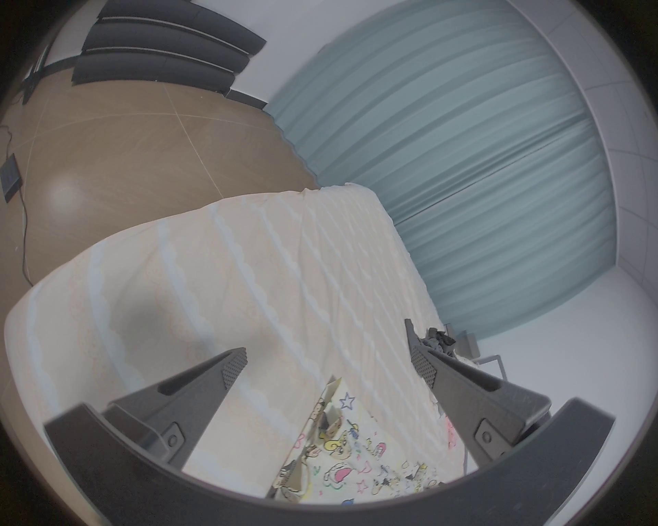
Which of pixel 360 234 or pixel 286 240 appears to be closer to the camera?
pixel 286 240

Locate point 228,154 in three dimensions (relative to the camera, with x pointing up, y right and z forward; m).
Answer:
(0.602, -0.559, 0.818)

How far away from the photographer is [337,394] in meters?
0.209

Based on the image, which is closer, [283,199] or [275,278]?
[275,278]

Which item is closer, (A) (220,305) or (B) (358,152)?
(A) (220,305)

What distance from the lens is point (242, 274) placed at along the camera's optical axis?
0.199 meters

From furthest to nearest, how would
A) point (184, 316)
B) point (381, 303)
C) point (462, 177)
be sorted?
point (462, 177) → point (381, 303) → point (184, 316)

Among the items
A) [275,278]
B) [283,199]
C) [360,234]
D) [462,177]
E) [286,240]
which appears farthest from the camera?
[462,177]

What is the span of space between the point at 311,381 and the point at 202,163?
0.960 metres

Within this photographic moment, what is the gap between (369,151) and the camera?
4.239 feet

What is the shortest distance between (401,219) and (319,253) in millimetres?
1310

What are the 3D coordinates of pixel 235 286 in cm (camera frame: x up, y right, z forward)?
(-2.7, -10.4, 18.6)

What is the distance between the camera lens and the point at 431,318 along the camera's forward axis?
100.1 centimetres

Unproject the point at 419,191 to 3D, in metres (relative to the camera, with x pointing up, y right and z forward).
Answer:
(0.573, 0.734, 1.283)

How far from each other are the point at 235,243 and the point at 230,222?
34mm

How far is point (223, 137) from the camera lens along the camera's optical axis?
836 mm

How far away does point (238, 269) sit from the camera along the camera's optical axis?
0.647 feet

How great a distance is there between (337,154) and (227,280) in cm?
156.4

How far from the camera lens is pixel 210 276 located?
0.547 feet

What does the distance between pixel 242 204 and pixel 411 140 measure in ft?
4.785

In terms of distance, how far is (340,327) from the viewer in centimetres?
29.7

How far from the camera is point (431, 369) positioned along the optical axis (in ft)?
0.235

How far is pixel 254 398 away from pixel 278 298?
0.121 meters
